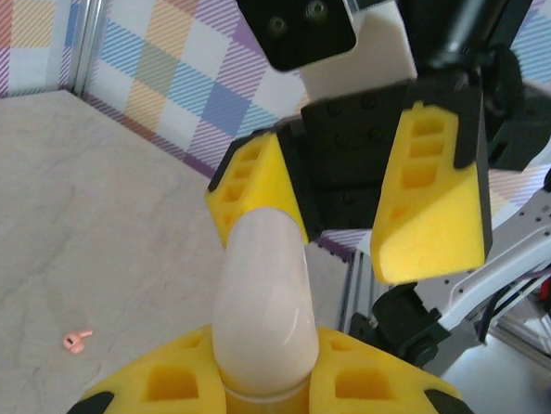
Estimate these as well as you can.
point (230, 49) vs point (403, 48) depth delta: 562 millimetres
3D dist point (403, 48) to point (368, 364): 140 millimetres
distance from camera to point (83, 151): 629 millimetres
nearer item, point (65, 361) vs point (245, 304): Point (245, 304)
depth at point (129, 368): 66 millimetres
